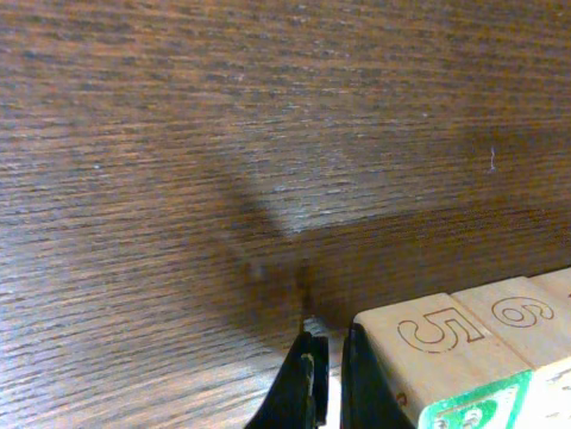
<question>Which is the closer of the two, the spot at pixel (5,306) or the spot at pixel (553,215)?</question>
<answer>The spot at pixel (5,306).</answer>
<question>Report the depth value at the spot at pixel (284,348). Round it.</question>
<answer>4in.</answer>
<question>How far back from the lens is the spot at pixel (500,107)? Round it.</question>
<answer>3in.</answer>
